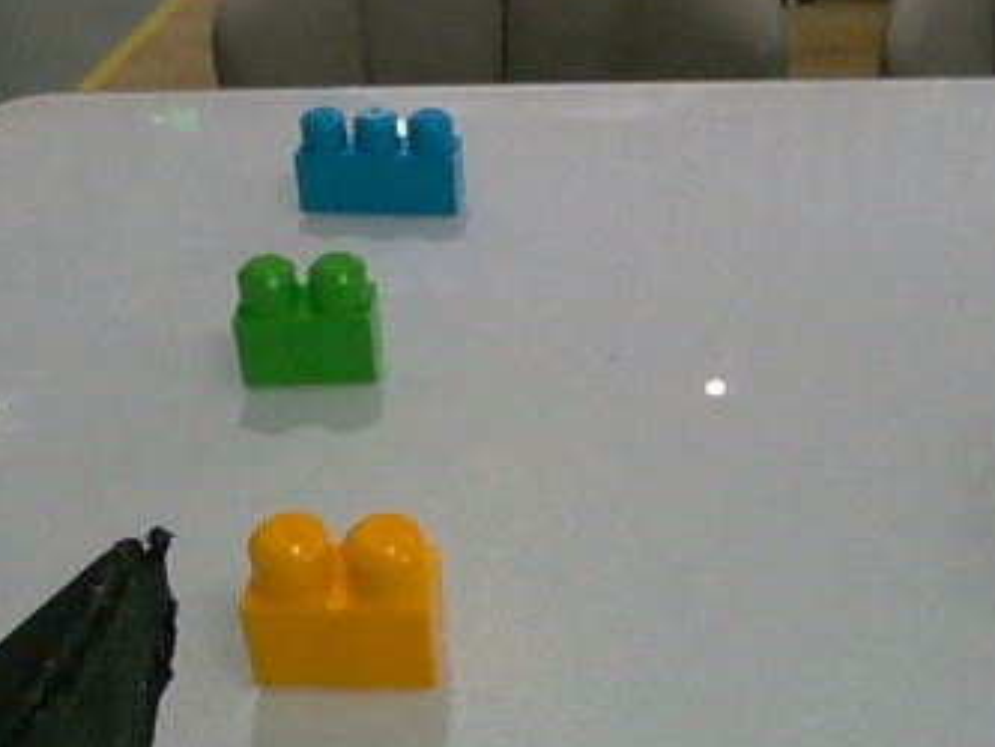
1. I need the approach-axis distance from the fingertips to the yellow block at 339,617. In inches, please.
about 8 inches
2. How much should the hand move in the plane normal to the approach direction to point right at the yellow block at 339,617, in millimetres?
66 millimetres left, 225 millimetres down
